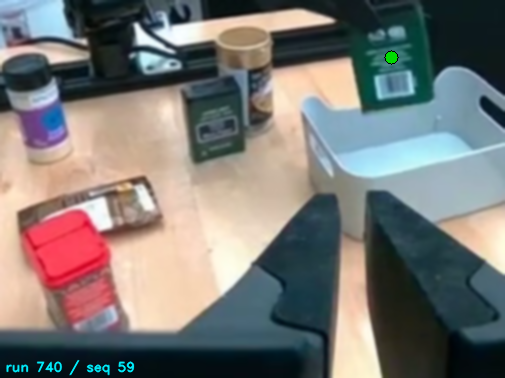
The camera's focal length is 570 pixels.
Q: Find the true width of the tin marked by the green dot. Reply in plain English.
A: The tin marked by the green dot measures 5.9 centimetres across.
